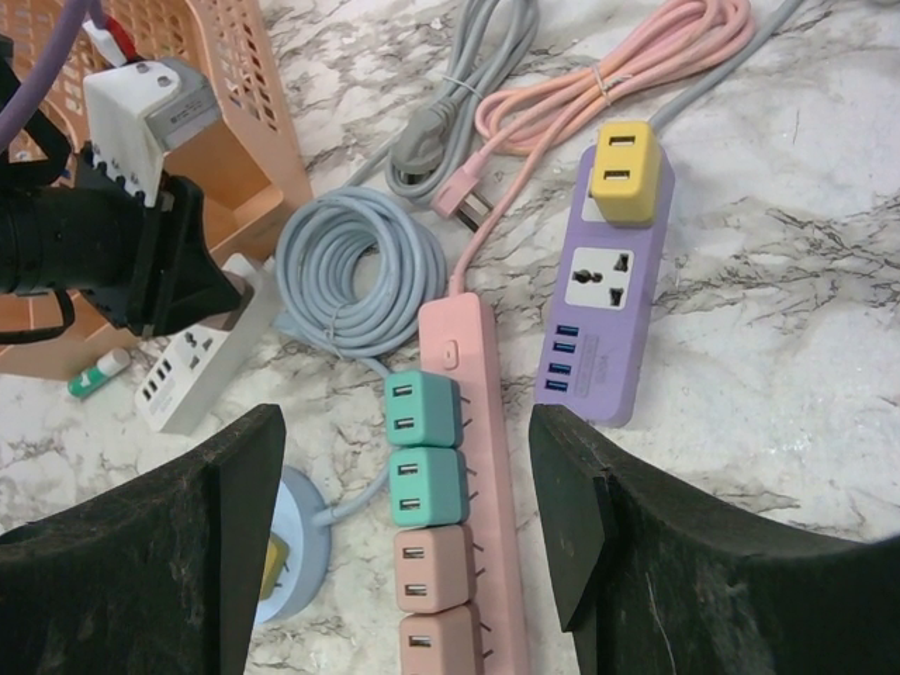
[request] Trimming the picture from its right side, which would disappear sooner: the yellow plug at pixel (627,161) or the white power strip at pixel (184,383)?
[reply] the yellow plug
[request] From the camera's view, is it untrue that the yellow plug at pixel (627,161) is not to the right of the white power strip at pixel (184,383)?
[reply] yes
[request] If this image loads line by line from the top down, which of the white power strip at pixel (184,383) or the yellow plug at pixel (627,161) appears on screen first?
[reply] the yellow plug
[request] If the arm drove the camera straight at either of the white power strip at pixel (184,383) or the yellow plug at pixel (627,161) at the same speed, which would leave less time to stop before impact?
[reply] the yellow plug
